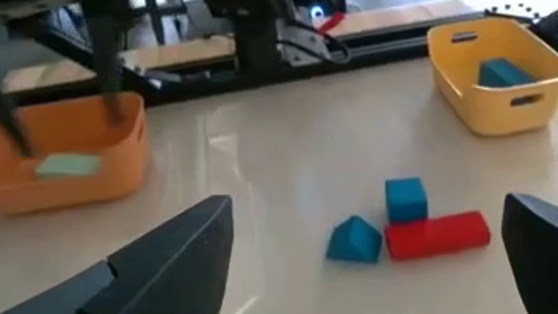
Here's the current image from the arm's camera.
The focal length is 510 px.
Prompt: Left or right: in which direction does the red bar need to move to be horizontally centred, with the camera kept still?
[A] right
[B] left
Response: [B] left

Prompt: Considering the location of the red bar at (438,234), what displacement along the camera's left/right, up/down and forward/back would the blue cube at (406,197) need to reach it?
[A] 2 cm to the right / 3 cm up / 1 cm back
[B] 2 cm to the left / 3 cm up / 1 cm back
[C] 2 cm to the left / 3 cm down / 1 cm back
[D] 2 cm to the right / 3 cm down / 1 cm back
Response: [D] 2 cm to the right / 3 cm down / 1 cm back

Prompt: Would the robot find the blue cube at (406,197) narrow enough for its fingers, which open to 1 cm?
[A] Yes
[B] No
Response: [B] No

